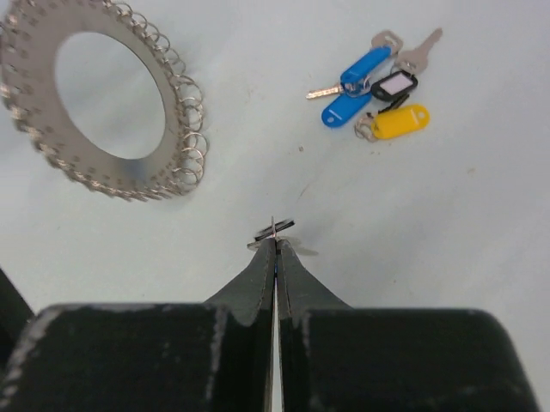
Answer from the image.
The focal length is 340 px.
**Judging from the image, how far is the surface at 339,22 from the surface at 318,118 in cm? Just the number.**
9.6

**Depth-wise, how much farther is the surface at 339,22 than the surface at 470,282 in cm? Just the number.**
5.9

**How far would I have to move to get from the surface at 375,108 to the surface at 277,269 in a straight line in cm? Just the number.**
21.2

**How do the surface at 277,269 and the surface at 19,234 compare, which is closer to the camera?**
surface at 277,269

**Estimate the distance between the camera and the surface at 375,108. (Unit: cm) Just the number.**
27.6

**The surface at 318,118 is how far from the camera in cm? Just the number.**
28.0

